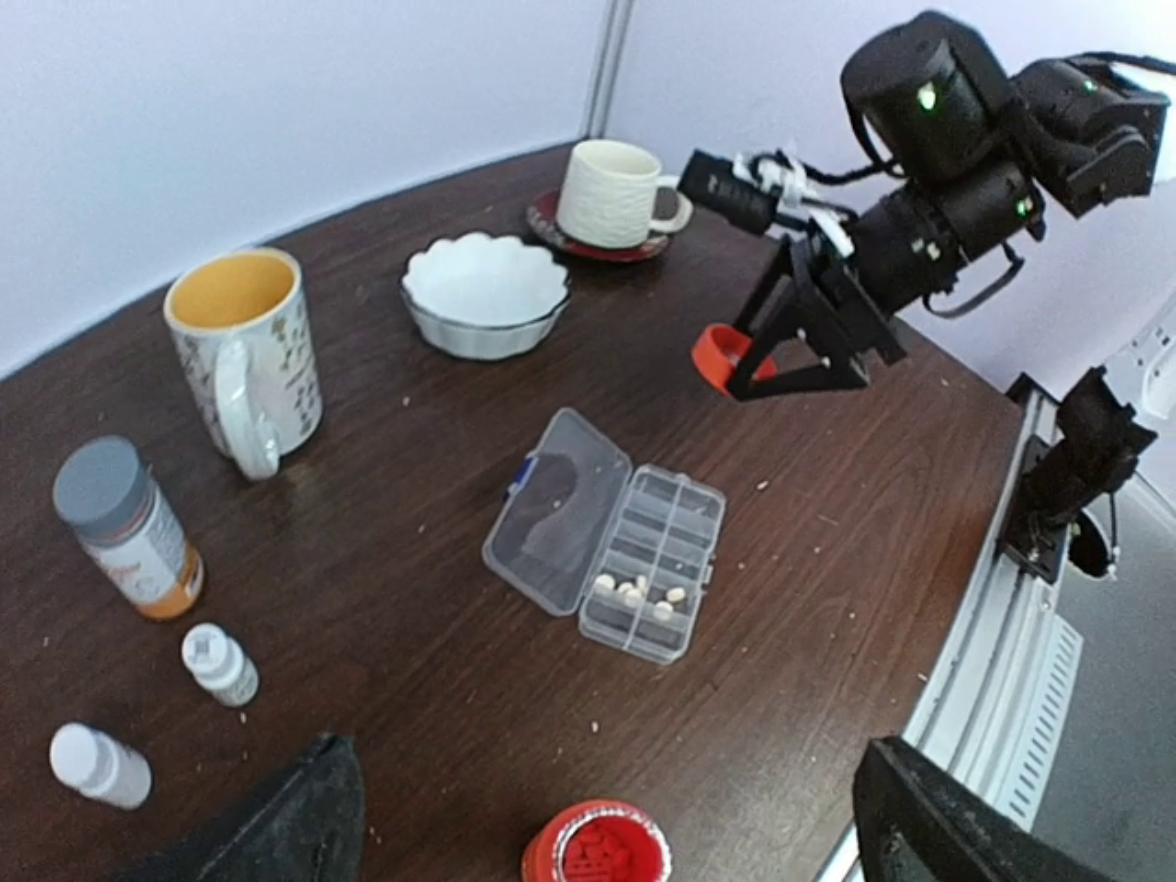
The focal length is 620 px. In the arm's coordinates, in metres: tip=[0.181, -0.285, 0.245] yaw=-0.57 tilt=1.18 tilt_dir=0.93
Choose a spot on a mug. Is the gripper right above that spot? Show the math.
Mug: pixel (243, 298)
Spot straight below the gripper: (548, 857)
Error right in the image: about -0.225 m
Error up in the image: about 0.292 m
Image right, in the arm's axes = (cos(yaw), sin(yaw)) = (cos(-0.57), sin(-0.57)) = (0.842, -0.540)
Image up, in the arm's axes = (-sin(yaw), cos(yaw)) = (0.540, 0.842)
Move = error right * image right + error up * image up = -0.225 * (0.842, -0.540) + 0.292 * (0.540, 0.842) = (-0.032, 0.367) m
Goal = tip + move = (0.181, -0.285) + (-0.032, 0.367) = (0.149, 0.082) m
Length of the move = sqrt((-0.032)^2 + 0.367^2) = 0.368 m
Lined up (within 0.02 m)? 0.368 >= 0.02, so no
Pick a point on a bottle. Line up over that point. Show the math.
Bottle: pixel (107, 497)
Spot straight below the gripper: (548, 857)
Error right in the image: about -0.221 m
Error up in the image: about 0.116 m
Image right, in the arm's axes = (cos(yaw), sin(yaw)) = (cos(-0.57), sin(-0.57)) = (0.842, -0.540)
Image up, in the arm's axes = (-sin(yaw), cos(yaw)) = (0.540, 0.842)
Move = error right * image right + error up * image up = -0.221 * (0.842, -0.540) + 0.116 * (0.540, 0.842) = (-0.123, 0.217) m
Goal = tip + move = (0.181, -0.285) + (-0.123, 0.217) = (0.058, -0.068) m
Length of the move = sqrt((-0.123)^2 + 0.217^2) = 0.249 m
Lined up to begin with (within 0.02 m)? 0.249 >= 0.02, so no
